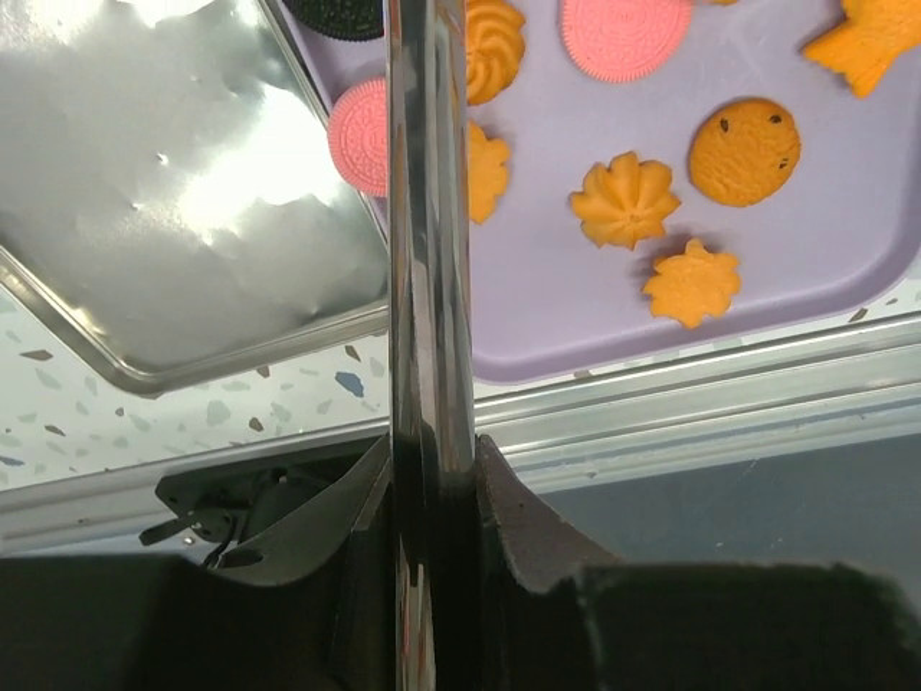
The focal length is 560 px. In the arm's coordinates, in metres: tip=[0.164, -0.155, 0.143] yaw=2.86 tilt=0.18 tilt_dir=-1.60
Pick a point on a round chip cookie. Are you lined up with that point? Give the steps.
Round chip cookie: at (743, 157)
Going straight down, the gripper lands at: (438, 442)
Gap right in the picture ≈ 0.111 m
Gap up in the picture ≈ 0.036 m
Picture right, in the arm's axes = (cos(yaw), sin(yaw)) = (cos(2.86), sin(2.86)) = (-0.961, 0.278)
Picture up, in the arm's axes = (-sin(yaw), cos(yaw)) = (-0.278, -0.961)
Move = gap right × picture right + gap up × picture up = 0.111 × (-0.961, 0.278) + 0.036 × (-0.278, -0.961) = (-0.117, -0.004) m
Target = tip + move = (0.164, -0.155) + (-0.117, -0.004) = (0.047, -0.159) m
Length of the move = √((-0.117)² + (-0.004)²) = 0.117 m
Lined up (within 0.02 m)? 0.117 ≥ 0.02, so no
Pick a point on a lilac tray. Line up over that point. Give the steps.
Lilac tray: at (561, 308)
Going straight down, the gripper lands at: (438, 442)
Gap right in the picture ≈ 0.050 m
Gap up in the picture ≈ -0.044 m, ignoring height (the point only appears above the landing spot because of the viewpoint)
Picture right, in the arm's axes = (cos(yaw), sin(yaw)) = (cos(2.86), sin(2.86)) = (-0.961, 0.278)
Picture up, in the arm's axes = (-sin(yaw), cos(yaw)) = (-0.278, -0.961)
Move = gap right × picture right + gap up × picture up = 0.050 × (-0.961, 0.278) + (-0.044) × (-0.278, -0.961) = (-0.036, 0.056) m
Target = tip + move = (0.164, -0.155) + (-0.036, 0.056) = (0.128, -0.099) m
Length of the move = √((-0.036)² + 0.056²) = 0.067 m
Already lined up (within 0.02 m)? 0.067 ≥ 0.02, so no
